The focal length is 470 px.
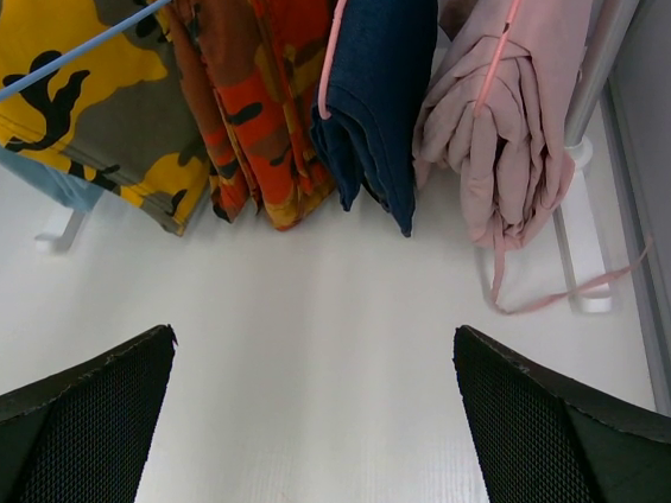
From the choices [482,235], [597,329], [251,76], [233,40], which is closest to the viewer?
[233,40]

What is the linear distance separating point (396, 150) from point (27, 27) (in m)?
0.270

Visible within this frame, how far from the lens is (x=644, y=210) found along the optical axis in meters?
0.517

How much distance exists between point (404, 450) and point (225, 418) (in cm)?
17.5

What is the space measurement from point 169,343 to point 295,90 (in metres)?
0.286

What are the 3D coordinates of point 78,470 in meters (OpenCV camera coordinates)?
(-0.051, 0.043, 0.088)

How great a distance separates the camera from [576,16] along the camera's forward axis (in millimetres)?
287

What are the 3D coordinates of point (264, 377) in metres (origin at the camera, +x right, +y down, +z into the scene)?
(-0.072, 0.128, 0.463)

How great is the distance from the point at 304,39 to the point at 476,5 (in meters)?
0.131

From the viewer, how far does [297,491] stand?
415 millimetres

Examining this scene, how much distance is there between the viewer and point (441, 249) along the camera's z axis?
0.507 m

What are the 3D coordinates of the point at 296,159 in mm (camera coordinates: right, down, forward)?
(-36, -84, 429)

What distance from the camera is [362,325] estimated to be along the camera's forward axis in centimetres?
47.8

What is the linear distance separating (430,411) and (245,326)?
0.673ft

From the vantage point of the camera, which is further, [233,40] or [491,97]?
[233,40]

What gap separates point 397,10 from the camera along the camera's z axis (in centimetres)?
29.8

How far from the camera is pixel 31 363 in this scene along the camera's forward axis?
1.603ft

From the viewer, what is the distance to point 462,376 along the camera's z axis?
0.463 feet

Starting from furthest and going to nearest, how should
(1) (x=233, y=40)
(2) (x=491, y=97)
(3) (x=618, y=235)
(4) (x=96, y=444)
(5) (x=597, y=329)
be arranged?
(3) (x=618, y=235) → (5) (x=597, y=329) → (1) (x=233, y=40) → (2) (x=491, y=97) → (4) (x=96, y=444)

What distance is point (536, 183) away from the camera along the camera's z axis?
363 millimetres

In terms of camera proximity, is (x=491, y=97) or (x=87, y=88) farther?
(x=87, y=88)

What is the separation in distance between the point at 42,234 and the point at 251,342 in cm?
29.0

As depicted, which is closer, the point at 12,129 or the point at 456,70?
the point at 456,70
